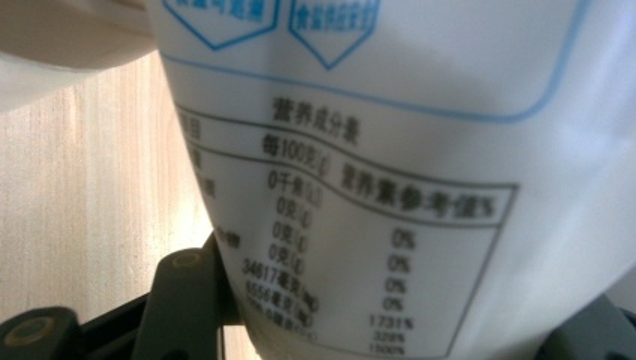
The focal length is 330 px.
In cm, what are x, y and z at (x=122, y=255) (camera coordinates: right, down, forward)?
(-8.5, 3.3, 14.1)

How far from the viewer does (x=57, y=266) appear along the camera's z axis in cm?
11.6

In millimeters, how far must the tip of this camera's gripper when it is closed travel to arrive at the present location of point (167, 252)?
105

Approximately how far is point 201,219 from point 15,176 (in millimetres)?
96

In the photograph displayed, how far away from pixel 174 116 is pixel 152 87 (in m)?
0.020

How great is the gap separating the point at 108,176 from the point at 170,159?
42 millimetres

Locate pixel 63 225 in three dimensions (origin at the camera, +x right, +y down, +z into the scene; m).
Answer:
(-0.095, 0.017, 0.122)

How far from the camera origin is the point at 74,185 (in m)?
0.130

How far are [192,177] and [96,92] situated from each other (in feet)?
0.223

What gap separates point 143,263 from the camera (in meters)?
0.150

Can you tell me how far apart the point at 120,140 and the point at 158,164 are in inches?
0.94

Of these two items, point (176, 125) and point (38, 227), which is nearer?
point (38, 227)

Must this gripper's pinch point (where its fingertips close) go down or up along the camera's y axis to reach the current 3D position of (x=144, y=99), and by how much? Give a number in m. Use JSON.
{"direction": "up", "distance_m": 0.051}

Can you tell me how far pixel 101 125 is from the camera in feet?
0.489

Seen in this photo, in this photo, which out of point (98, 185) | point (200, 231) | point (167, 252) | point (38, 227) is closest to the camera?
point (38, 227)

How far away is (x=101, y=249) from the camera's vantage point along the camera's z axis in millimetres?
133

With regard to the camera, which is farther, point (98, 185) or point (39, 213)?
point (98, 185)

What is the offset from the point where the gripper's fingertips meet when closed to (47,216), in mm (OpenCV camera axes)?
(-107, 7, 5)

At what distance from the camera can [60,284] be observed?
0.379 ft

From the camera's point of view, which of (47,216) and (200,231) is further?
(200,231)

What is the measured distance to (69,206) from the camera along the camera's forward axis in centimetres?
12.6

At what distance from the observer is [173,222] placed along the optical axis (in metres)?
0.175

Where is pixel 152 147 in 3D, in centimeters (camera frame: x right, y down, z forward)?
(-8.9, -1.7, 17.5)

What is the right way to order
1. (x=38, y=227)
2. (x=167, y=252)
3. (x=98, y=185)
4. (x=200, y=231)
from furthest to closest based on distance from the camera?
(x=200, y=231)
(x=167, y=252)
(x=98, y=185)
(x=38, y=227)

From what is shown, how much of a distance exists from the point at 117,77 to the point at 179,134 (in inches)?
1.77

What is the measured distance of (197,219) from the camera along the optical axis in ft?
0.635
